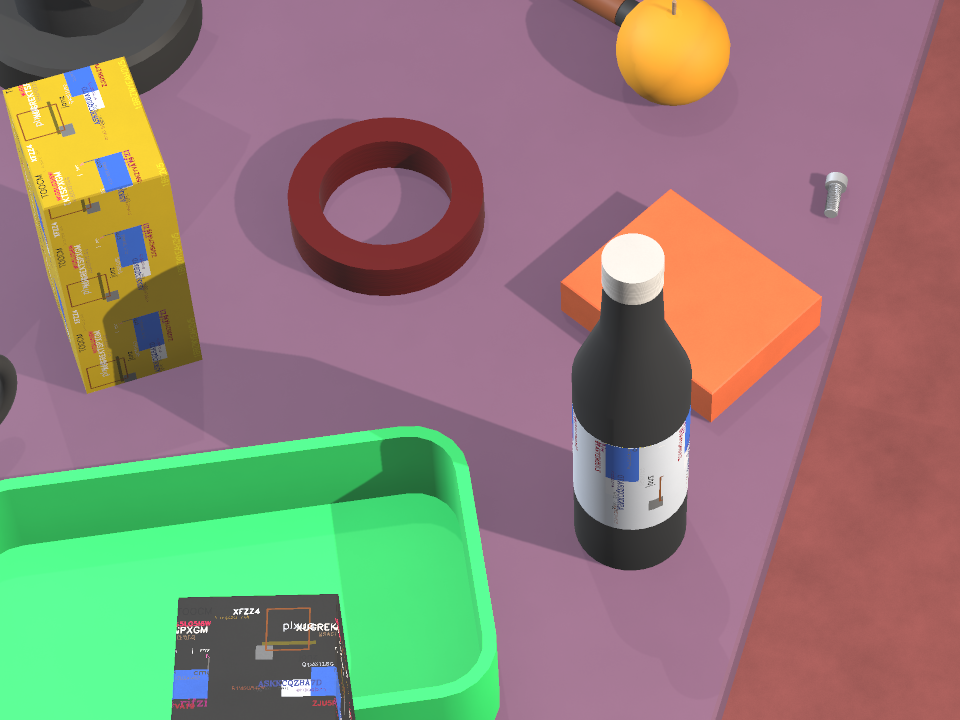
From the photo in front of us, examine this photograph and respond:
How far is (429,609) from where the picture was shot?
161.0cm

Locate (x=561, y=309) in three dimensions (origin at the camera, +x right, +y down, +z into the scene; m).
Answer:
(0.046, -0.028, 1.724)

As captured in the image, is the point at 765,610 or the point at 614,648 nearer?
the point at 614,648

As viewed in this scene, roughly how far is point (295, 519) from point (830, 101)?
0.420m

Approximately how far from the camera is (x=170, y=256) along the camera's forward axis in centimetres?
163.3

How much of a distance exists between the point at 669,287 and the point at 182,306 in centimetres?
26.8

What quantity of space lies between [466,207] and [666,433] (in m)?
0.265

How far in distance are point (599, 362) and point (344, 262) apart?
0.263m

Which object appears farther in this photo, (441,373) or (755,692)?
(755,692)

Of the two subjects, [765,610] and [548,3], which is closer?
[548,3]

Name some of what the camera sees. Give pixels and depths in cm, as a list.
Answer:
- box (105,223): 159.5 cm

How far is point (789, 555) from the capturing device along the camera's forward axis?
2501mm

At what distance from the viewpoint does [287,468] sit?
1.619 m

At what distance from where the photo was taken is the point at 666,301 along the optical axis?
5.552ft

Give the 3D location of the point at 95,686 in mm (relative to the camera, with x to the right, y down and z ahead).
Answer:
(-199, 169, 1590)

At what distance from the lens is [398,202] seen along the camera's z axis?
177.6cm

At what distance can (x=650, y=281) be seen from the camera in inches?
57.00

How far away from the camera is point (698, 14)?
1773 mm
